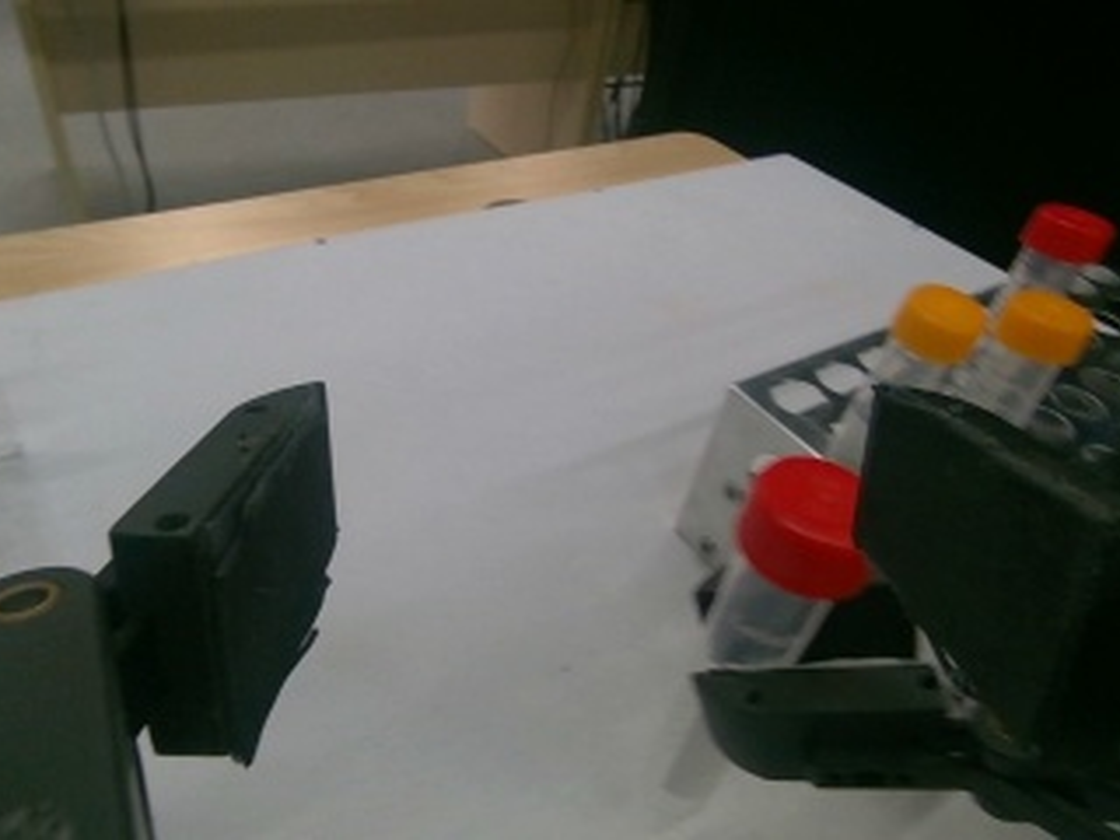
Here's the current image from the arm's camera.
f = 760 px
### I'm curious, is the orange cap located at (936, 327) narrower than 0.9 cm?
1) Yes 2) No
2)

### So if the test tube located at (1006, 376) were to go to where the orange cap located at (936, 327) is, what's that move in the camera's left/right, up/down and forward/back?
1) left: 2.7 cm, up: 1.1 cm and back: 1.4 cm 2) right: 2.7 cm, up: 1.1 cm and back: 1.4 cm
1)

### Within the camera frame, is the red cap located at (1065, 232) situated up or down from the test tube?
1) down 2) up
2)

